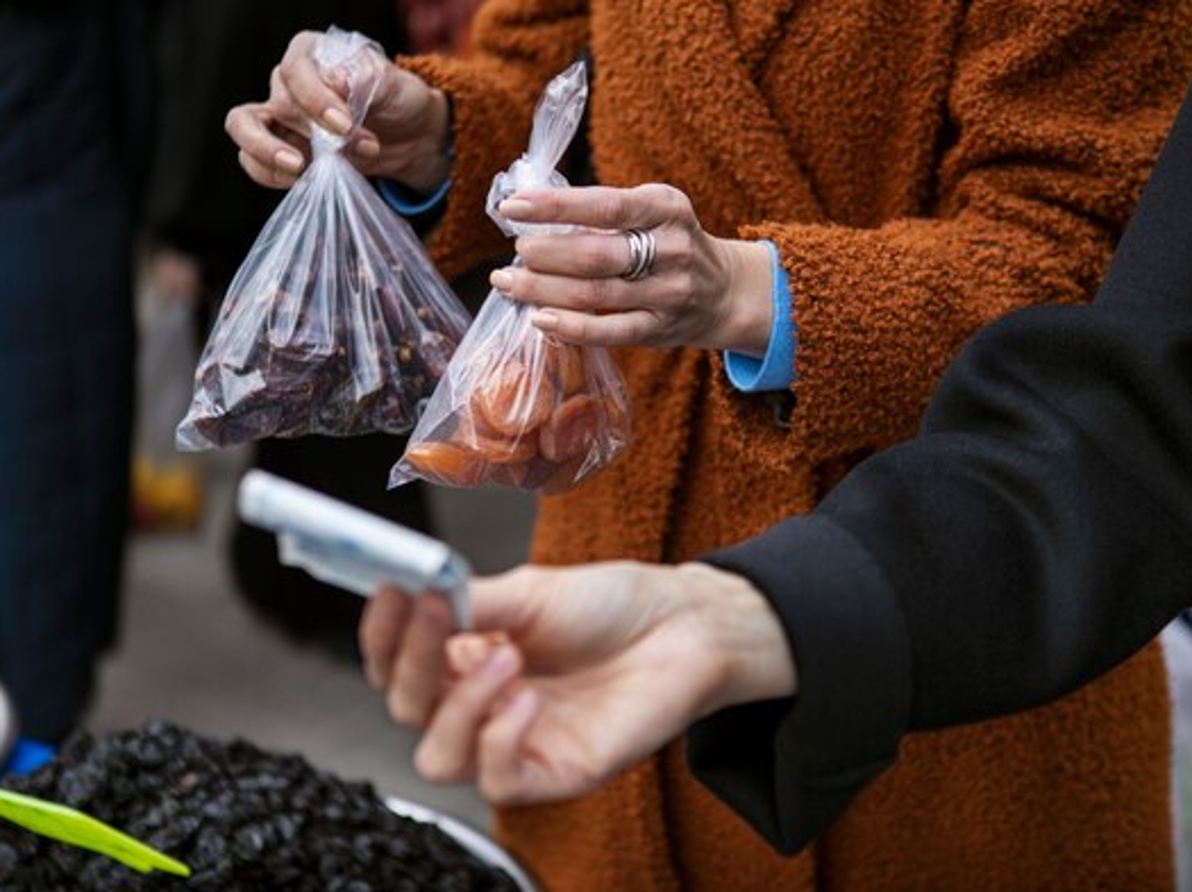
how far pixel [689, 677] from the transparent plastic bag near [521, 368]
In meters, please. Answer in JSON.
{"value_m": 0.28}
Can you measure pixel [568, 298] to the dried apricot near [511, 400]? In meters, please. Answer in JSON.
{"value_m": 0.09}
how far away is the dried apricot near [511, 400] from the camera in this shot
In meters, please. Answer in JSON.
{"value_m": 1.29}
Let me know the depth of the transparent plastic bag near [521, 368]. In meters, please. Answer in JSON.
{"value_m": 1.28}
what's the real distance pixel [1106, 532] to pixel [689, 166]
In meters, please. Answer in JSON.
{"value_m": 0.38}
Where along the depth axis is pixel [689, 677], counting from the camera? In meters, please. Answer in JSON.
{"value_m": 1.05}
